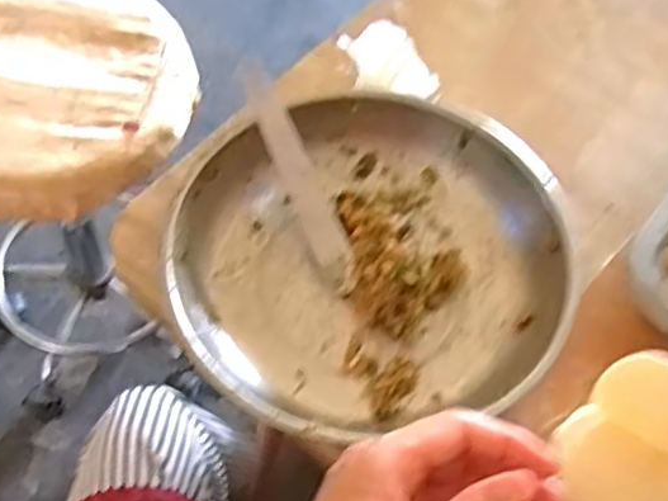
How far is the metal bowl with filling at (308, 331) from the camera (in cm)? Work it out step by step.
Edges: (162, 262), (577, 262)
True size ≈ 24.9 cm
Apparent size = 577 - 162 = 415 px
Focal length ≈ 760 px
Distance from the camera = focal length × true size / apparent size = 760 × 24.9 / 415 = 45.6 cm
